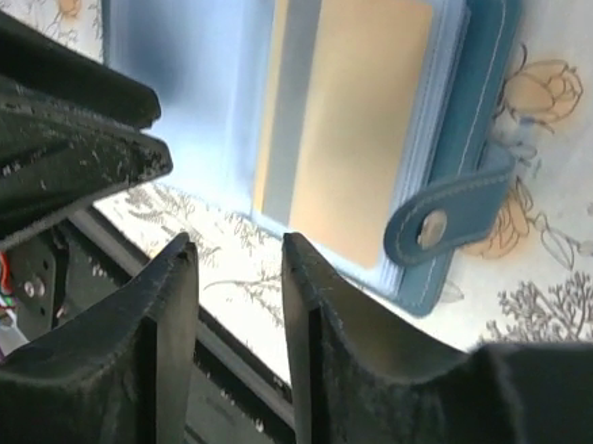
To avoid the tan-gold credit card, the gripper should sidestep left.
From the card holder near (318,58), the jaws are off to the left as seen in the photo.
